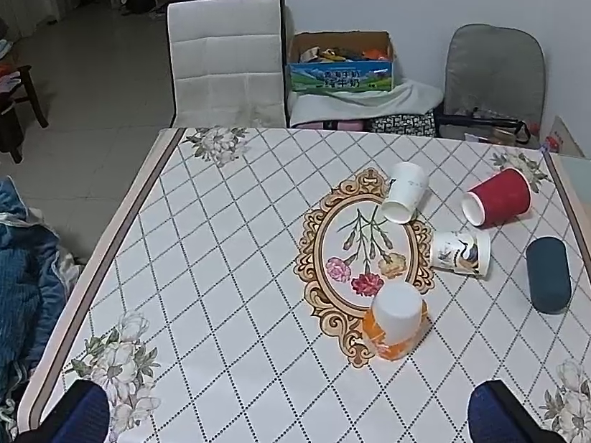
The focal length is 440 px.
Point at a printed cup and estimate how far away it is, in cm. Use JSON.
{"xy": [459, 253], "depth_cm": 56.0}
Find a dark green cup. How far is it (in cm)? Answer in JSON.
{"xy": [550, 274], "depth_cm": 52.7}
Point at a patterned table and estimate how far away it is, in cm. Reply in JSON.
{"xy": [212, 312], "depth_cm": 56.6}
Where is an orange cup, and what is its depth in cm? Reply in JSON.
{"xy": [397, 321], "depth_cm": 46.1}
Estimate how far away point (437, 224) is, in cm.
65.7
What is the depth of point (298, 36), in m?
1.346
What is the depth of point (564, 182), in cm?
72.4
